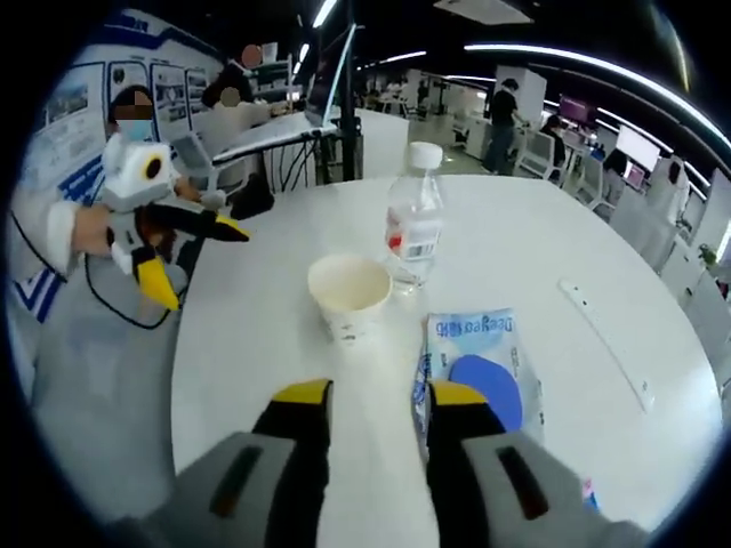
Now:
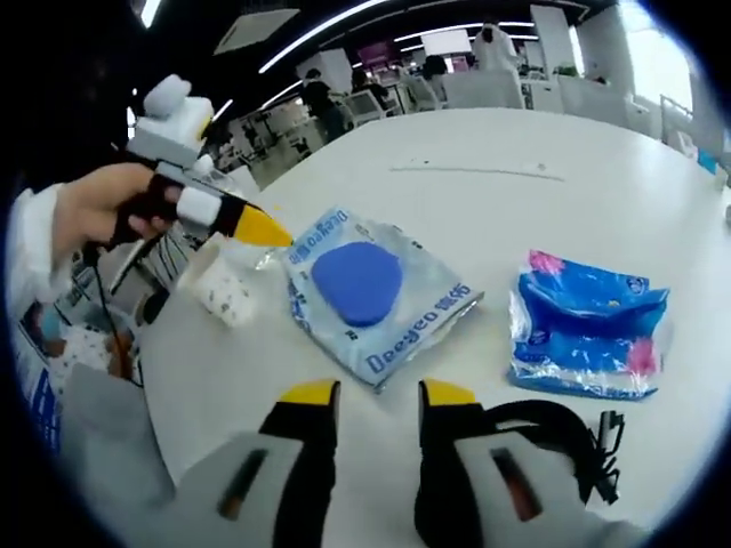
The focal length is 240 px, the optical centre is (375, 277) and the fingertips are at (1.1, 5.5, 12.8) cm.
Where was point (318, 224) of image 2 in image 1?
[485, 315]
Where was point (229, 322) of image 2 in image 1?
[337, 336]
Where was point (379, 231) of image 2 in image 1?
[526, 373]
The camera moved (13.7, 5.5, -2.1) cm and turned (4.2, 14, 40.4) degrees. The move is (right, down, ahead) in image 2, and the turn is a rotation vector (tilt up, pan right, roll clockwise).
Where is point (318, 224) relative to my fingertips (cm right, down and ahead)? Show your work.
In image 1: (485, 315)
Lens distortion: too large to triangulate
Estimated depth ≈ 28.2 cm
Right of the camera ≈ -7.0 cm
Down from the camera ≈ -6.4 cm
From the fingertips = (right, down, depth) - fingertips = (-7.0, -6.4, 28.2) - (1.1, 5.5, 12.8) = (-8.1, -11.9, 15.4) cm
Between the fingers? no
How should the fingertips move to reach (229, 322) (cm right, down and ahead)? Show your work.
In image 1: (337, 336)
Lens distortion: too large to triangulate
Estimated depth ≈ 23.3 cm
Right of the camera ≈ -16.7 cm
Down from the camera ≈ 5.2 cm
From the fingertips = (right, down, depth) - fingertips = (-16.7, 5.2, 23.3) - (1.1, 5.5, 12.8) = (-17.8, -0.3, 10.5) cm
Between the fingers? no
